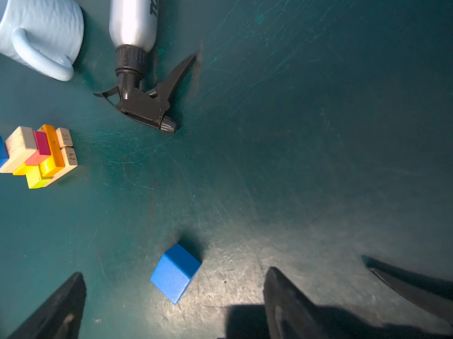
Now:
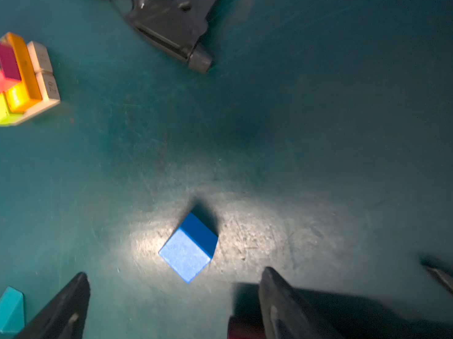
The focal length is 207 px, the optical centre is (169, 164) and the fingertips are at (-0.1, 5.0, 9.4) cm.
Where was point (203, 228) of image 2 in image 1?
[187, 255]
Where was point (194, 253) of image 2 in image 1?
[177, 275]
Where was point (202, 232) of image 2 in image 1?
[185, 258]
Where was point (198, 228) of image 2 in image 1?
[181, 255]
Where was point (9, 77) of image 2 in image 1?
[42, 153]
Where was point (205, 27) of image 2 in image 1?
[168, 105]
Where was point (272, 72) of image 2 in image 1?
[219, 127]
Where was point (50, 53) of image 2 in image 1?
[71, 133]
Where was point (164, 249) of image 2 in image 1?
[153, 275]
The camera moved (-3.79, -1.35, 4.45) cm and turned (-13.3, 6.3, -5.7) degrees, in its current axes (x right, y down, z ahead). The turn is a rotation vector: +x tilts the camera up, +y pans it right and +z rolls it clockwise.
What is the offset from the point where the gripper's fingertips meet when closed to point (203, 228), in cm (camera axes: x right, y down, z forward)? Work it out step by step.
In image 1: (187, 255)
Lens distortion: small
With the camera's turn undone = (187, 255) rotated by (13.3, -6.3, 5.7) degrees = (157, 202)
Disparity in x = 157 - 203 = -46 px
Pixels from centre = 157 - 169 = -12 px
Depth = (focal length * move right - pixels from centre * move ahead) / disparity = (207 * (-3.79) - (-12) * 4.45) / (-46) = (-784.53 - (-53.4)) / (-46) = -731.13 / (-46) = 15.9 cm
Right of the camera ≈ 2.6 cm
Down from the camera ≈ 4.7 cm
From the fingertips = (right, down, depth) - fingertips = (2.6, 4.7, 15.9) - (-0.1, 5.0, 9.4) = (2.7, -0.3, 6.5) cm
Between the fingers? no
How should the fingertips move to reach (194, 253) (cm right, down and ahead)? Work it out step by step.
In image 1: (177, 275)
Lens distortion: small
With the camera's turn undone = (177, 275) rotated by (13.3, -6.3, 5.7) degrees = (147, 219)
Disparity in x = 147 - 194 = -47 px
Pixels from centre = 147 - 169 = -22 px
Depth = (focal length * move right - pixels from centre * move ahead) / disparity = (207 * (-3.79) - (-22) * 4.45) / (-47) = (-784.53 - (-97.9)) / (-47) = -686.63 / (-47) = 14.6 cm
Right of the camera ≈ 1.8 cm
Down from the camera ≈ 5.9 cm
From the fingertips = (right, down, depth) - fingertips = (1.8, 5.9, 14.6) - (-0.1, 5.0, 9.4) = (1.9, 0.9, 5.2) cm
Between the fingers? no
